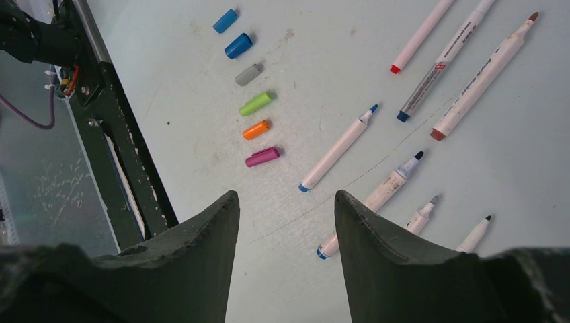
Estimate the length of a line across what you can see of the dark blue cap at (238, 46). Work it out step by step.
True size ≈ 3.3 cm
Edges: (227, 56), (249, 38)
Size in the image = √((249 − 227)² + (56 − 38)²) = 28 px
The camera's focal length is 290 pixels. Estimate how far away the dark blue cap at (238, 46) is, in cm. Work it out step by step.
Depth = focal length × true size / size in the image = 290 × 3.3 / 28 = 34.2 cm
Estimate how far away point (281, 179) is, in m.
0.321
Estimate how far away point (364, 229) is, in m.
0.093
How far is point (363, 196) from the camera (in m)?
0.278
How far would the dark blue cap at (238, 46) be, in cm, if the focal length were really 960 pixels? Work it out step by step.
Depth = focal length × true size / size in the image = 960 × 3.3 / 28 = 113.1 cm
